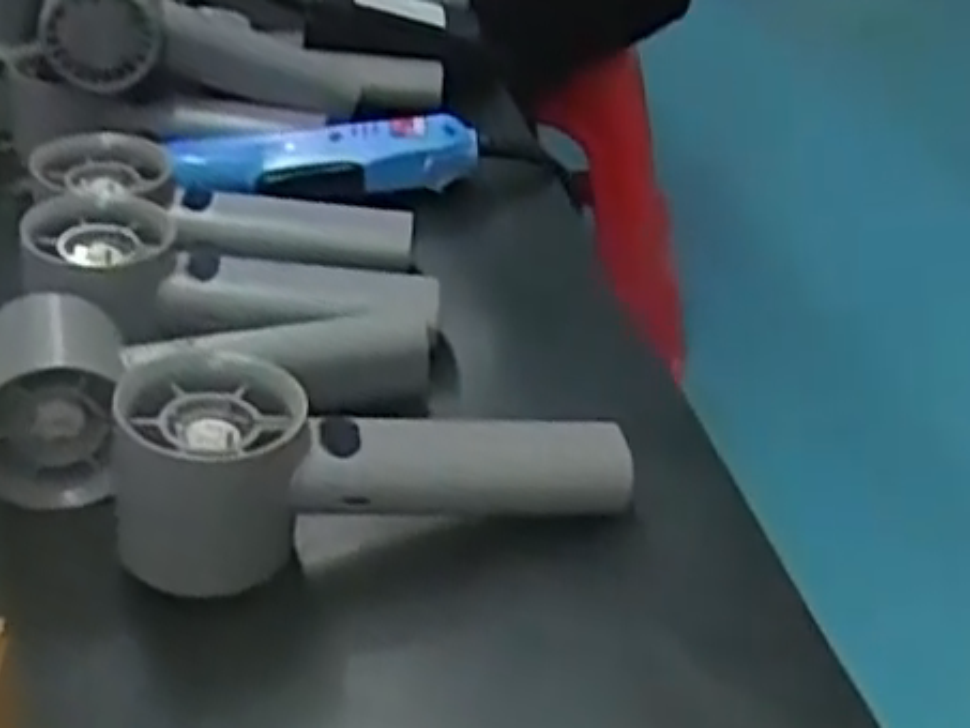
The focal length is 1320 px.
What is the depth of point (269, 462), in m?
0.39
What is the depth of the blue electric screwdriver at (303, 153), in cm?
62.1
